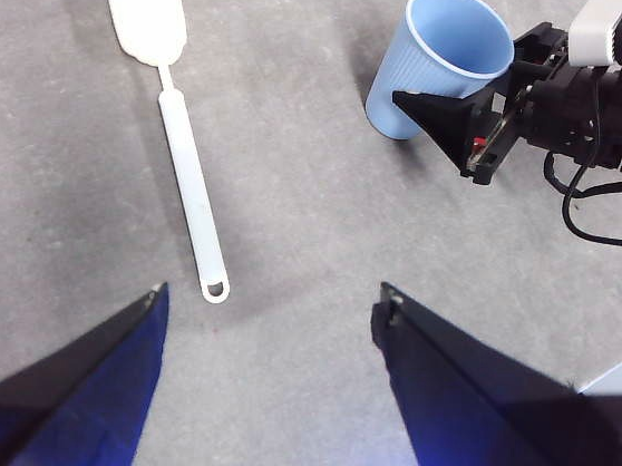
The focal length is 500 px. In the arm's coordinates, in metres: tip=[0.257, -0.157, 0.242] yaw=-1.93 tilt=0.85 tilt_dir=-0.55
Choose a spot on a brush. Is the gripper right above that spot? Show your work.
Brush: pixel (186, 175)
Where the gripper would land: (196, 407)
Gap right in the image ≈ -0.020 m
Gap up in the image ≈ 0.154 m
Image right, in the arm's axes = (cos(yaw), sin(yaw)) = (cos(-1.93), sin(-1.93)) = (-0.352, -0.936)
Image up, in the arm's axes = (-sin(yaw), cos(yaw)) = (0.936, -0.352)
Move = gap right × image right + gap up × image up = -0.020 × (-0.352, -0.936) + 0.154 × (0.936, -0.352) = (0.151, -0.035) m
Target = tip + move = (0.257, -0.157) + (0.151, -0.035) = (0.408, -0.192) m
Length of the move = √(0.151² + (-0.035)²) = 0.155 m
Lined up (within 0.02 m)? 0.155 ≥ 0.02, so no
